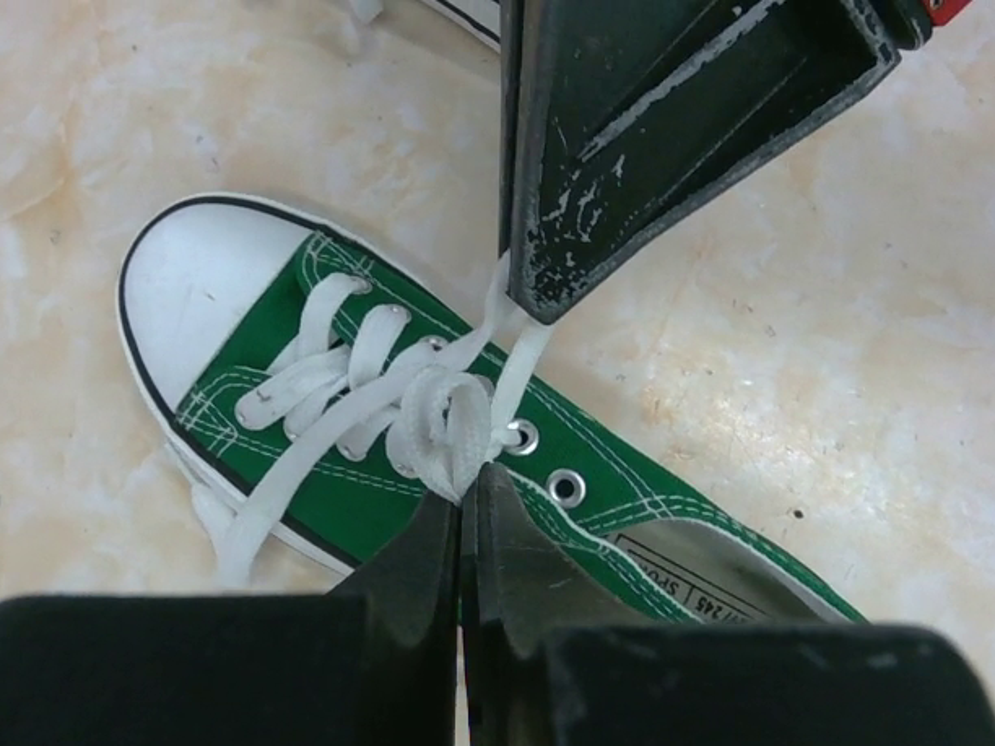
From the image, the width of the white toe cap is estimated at 2 in.
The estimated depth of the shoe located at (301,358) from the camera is 8 in.
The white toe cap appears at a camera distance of 8 in.
